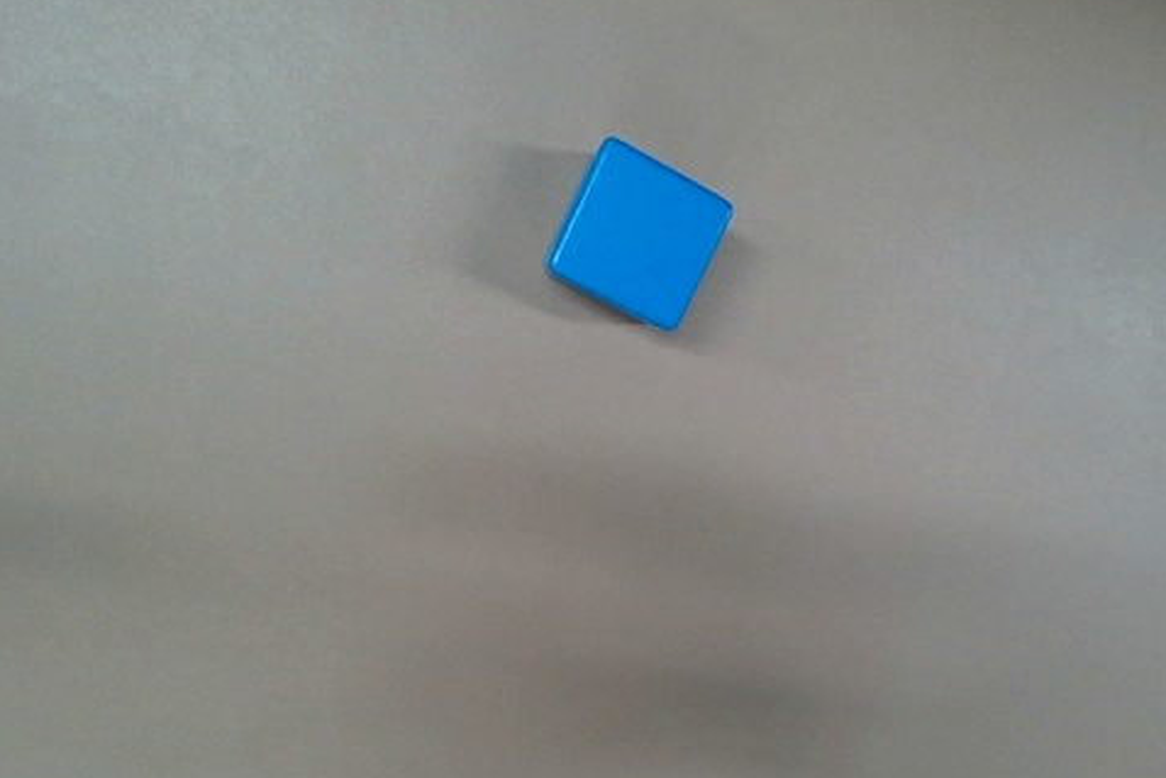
Operator: Width across the blue cube, please.
Robot: 5.0cm.
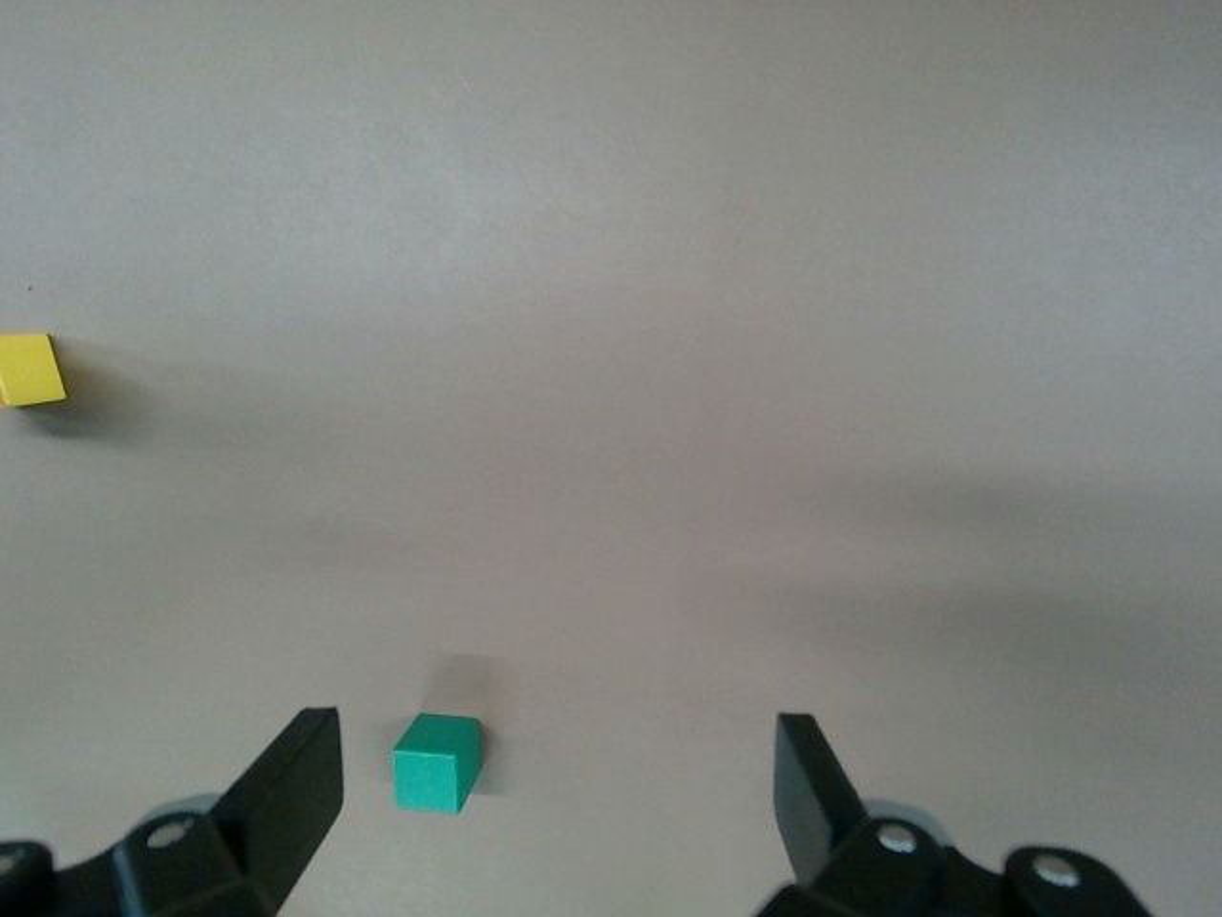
Operator: Width across the green cube located at (434, 763), please.
Robot: 6.9cm.
